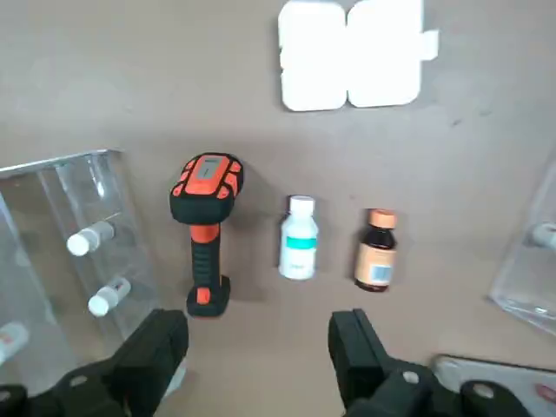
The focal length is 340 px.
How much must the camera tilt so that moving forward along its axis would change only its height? 15 deg
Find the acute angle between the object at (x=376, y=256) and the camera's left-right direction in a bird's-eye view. 85 deg
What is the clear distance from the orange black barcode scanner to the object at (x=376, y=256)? 6.1 in
